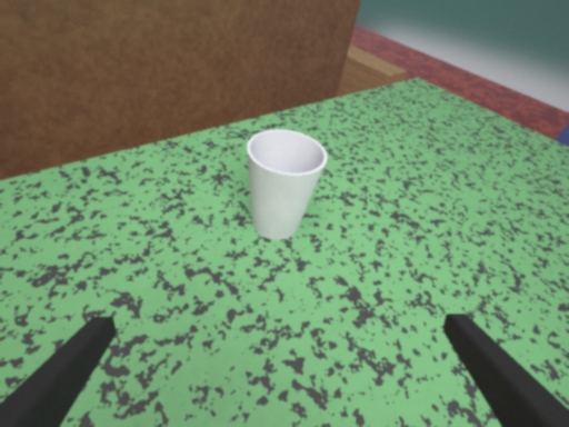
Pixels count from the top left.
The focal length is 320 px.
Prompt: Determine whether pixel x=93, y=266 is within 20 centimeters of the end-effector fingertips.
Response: No

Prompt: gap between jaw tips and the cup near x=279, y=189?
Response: Approximately 22 centimeters

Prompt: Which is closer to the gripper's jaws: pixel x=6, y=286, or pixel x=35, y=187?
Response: Pixel x=6, y=286

